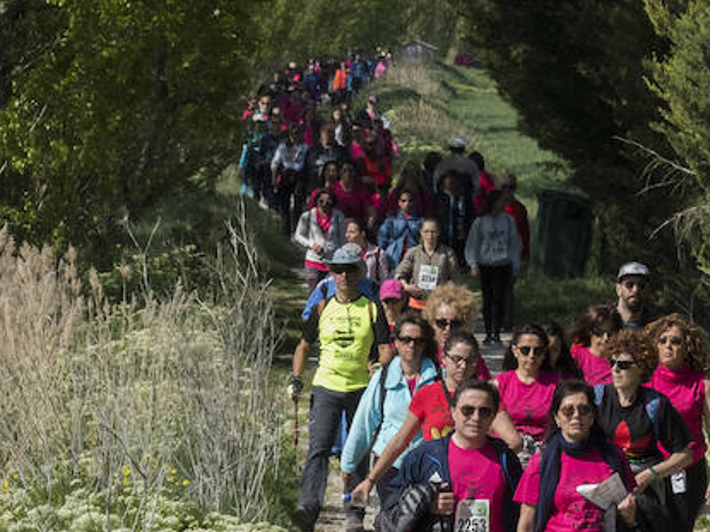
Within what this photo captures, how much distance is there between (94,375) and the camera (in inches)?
825

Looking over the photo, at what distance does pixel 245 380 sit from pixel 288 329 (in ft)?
59.3

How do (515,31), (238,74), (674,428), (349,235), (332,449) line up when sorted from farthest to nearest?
(515,31)
(238,74)
(349,235)
(332,449)
(674,428)

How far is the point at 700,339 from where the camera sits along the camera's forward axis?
19184mm

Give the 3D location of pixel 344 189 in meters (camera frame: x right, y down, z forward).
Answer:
(-0.10, -0.75, 35.88)

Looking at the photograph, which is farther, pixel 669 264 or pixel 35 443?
pixel 669 264

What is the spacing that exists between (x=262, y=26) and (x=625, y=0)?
28053 mm

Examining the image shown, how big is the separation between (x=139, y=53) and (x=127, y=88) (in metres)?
1.24

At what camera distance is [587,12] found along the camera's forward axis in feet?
150

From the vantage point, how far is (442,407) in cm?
1763

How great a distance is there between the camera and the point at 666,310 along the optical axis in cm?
4277

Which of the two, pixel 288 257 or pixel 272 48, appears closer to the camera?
pixel 288 257

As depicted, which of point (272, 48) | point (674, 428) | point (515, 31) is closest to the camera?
point (674, 428)

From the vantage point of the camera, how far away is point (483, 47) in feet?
181

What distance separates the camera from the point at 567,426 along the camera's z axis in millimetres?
15098

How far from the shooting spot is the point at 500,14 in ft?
167

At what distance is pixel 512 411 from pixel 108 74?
16401 mm

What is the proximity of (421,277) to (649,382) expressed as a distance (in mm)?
10212

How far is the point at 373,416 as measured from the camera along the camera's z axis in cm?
2054

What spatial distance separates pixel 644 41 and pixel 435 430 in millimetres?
26190

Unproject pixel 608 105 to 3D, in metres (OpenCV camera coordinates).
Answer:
(3.22, -2.05, 46.55)

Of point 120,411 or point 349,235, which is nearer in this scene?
point 120,411

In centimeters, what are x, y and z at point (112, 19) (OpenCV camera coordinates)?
(-220, -223, 3317)
